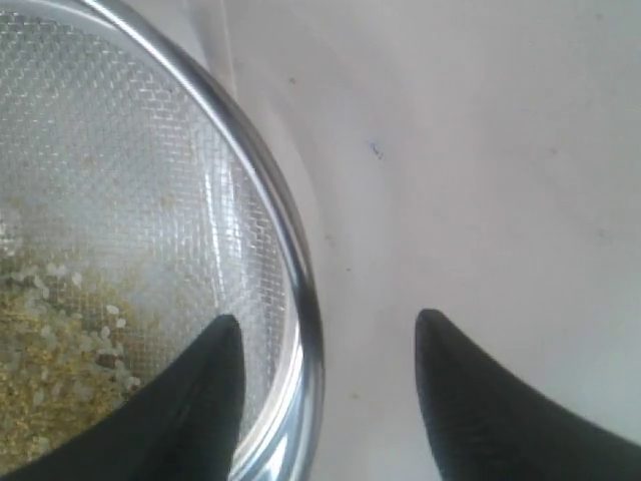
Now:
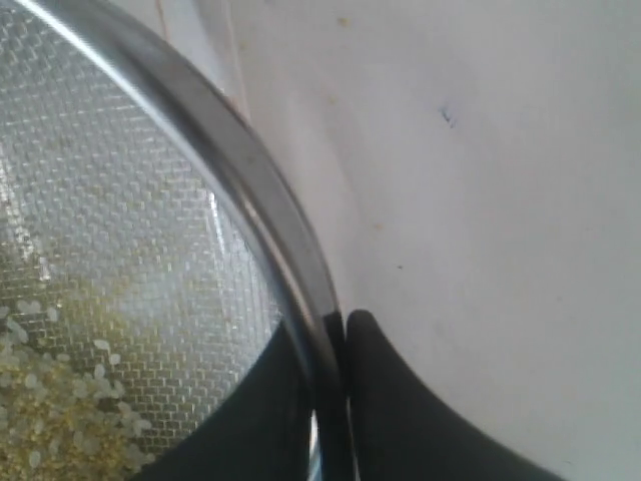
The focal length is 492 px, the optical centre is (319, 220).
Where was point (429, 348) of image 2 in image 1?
[375, 334]
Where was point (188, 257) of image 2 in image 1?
[178, 268]
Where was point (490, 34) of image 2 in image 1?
[404, 88]
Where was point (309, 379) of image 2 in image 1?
moved
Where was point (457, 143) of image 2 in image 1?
[386, 170]
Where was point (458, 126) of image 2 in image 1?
[386, 157]
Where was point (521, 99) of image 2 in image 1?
[432, 136]
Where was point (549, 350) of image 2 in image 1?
[470, 330]
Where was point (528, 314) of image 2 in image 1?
[451, 302]
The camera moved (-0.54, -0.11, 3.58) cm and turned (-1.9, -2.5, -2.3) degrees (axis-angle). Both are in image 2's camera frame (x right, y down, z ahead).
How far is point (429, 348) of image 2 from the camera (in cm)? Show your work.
In image 1: (375, 334)
Lens distortion: small
Without the rotation = (375, 334) rotated by (1.9, 2.5, 2.3) degrees = (392, 320)
Shift in x = 392 − 429 = -37 px
Pixels from centre = 392 − 319 = 73 px
Depth = (focal length × move right − pixels from centre × move ahead) / shift = (492 × (-0.54) − 73 × 3.58) / (-37) = (-265.68 − 261.34) / (-37) = -527.02 / (-37) = 14.2 cm
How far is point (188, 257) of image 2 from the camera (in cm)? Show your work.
In image 1: (178, 268)
Lens distortion: small
Without the rotation = (178, 268) rotated by (1.9, 2.5, 2.3) degrees = (200, 246)
Shift in x = 200 − 188 = 12 px
Pixels from centre = 200 − 319 = -119 px
Depth = (focal length × move right − pixels from centre × move ahead) / shift = (492 × (-0.54) − (-119) × 3.58) / 12 = (-265.68 − (-426.02)) / 12 = 160.34 / 12 = 13.4 cm
